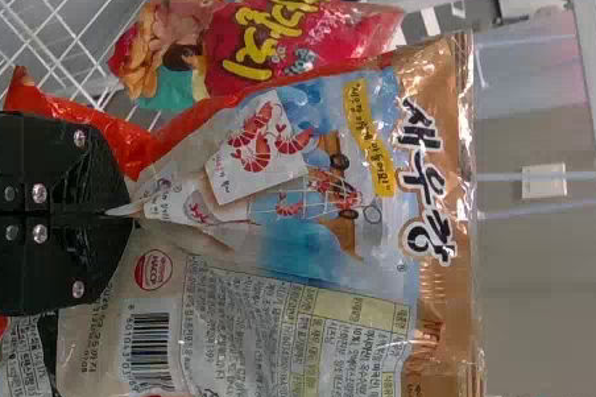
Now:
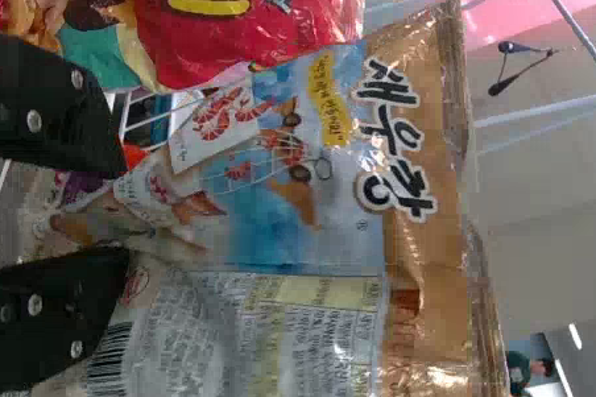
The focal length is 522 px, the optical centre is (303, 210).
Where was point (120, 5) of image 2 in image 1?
[198, 57]
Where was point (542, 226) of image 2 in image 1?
out of view
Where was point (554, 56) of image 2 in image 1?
out of view
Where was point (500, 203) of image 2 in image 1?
[590, 260]
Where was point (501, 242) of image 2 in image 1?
[583, 299]
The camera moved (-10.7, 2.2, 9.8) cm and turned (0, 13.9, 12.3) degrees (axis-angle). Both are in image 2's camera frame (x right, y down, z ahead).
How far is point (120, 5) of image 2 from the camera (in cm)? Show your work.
Match in image 1: (198, 57)
Lens distortion: small
Without the rotation = (198, 57) rotated by (0, -13.9, -12.3) degrees = (23, 86)
Parallax in x = 23 − 120 = -97 px
Pixels from centre = 23 − 303 = -280 px
Depth = (focal length × move right − pixels from centre × move ahead) / parallax = (522 × (-10.7) − (-280) × 9.8) / (-97) = (-5585.4 − (-2744)) / (-97) = -2841.4 / (-97) = 29.3 cm
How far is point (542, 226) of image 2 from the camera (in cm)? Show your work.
Match in image 1: out of view, so can't triangulate
Estimated depth ≈ 130.2 cm
